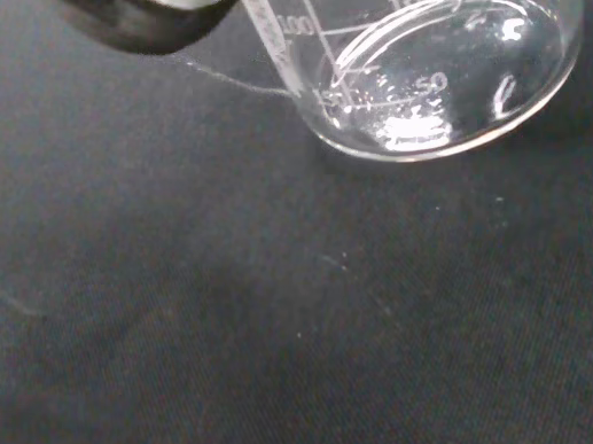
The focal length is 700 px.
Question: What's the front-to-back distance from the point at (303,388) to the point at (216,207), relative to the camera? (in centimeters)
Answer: 4.1

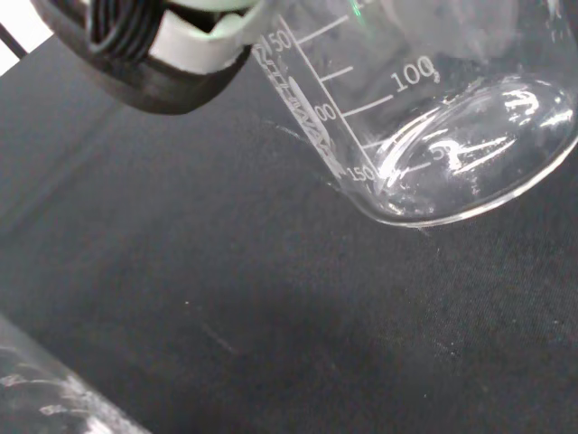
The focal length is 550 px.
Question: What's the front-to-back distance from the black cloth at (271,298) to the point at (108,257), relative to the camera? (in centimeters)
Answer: 6.0

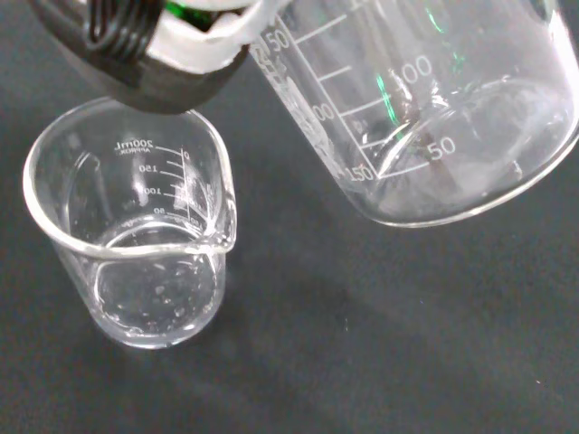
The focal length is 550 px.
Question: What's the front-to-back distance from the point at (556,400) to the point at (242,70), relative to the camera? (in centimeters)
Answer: 9.1

